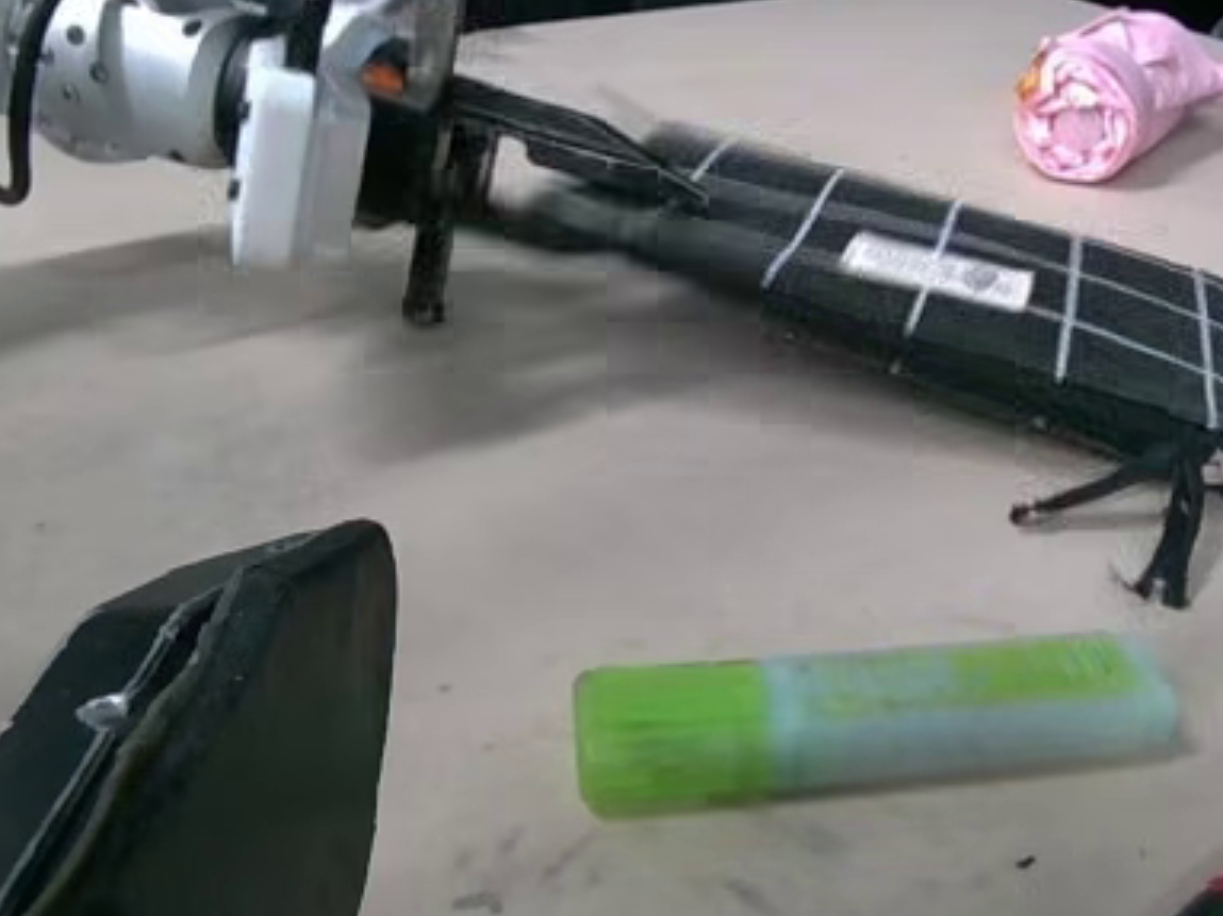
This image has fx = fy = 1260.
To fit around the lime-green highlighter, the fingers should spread 26 millimetres.
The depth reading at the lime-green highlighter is 231 millimetres.
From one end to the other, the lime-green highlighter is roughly 113 millimetres.
